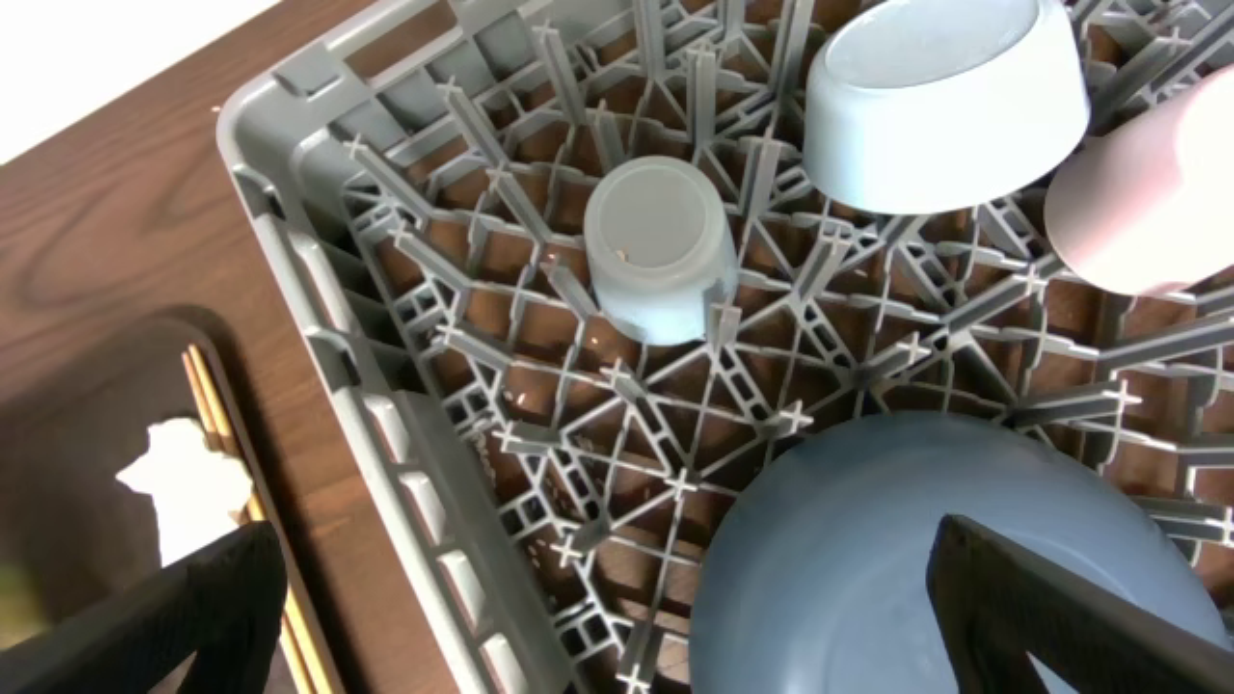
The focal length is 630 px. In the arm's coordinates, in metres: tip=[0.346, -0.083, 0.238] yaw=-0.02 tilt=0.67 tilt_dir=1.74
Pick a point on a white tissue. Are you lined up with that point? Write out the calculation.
White tissue: pixel (195, 480)
Spot straight below the gripper: (679, 516)
Gap right in the picture ≈ -0.277 m
Gap up in the picture ≈ 0.014 m
Picture right, in the arm's axes = (cos(yaw), sin(yaw)) = (cos(-0.02), sin(-0.02)) = (1.000, -0.020)
Picture up, in the arm's axes = (-sin(yaw), cos(yaw)) = (0.020, 1.000)
Move = gap right * picture right + gap up * picture up = -0.277 * (1.000, -0.020) + 0.014 * (0.020, 1.000) = (-0.277, 0.020) m
New position = tip + move = (0.346, -0.083) + (-0.277, 0.020) = (0.069, -0.063) m
Length of the move = sqrt((-0.277)^2 + 0.020^2) = 0.278 m
Lined up (within 0.02 m)? 0.278 >= 0.02, so no
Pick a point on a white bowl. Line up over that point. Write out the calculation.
White bowl: pixel (945, 87)
Spot straight below the gripper: (679, 516)
Gap right in the picture ≈ 0.107 m
Gap up in the picture ≈ 0.159 m
Picture right, in the arm's axes = (cos(yaw), sin(yaw)) = (cos(-0.02), sin(-0.02)) = (1.000, -0.020)
Picture up, in the arm's axes = (-sin(yaw), cos(yaw)) = (0.020, 1.000)
Move = gap right * picture right + gap up * picture up = 0.107 * (1.000, -0.020) + 0.159 * (0.020, 1.000) = (0.110, 0.157) m
New position = tip + move = (0.346, -0.083) + (0.110, 0.157) = (0.456, 0.074) m
Length of the move = sqrt(0.110^2 + 0.157^2) = 0.192 m
Lined up before moving (within 0.02 m)? 0.192 >= 0.02, so no
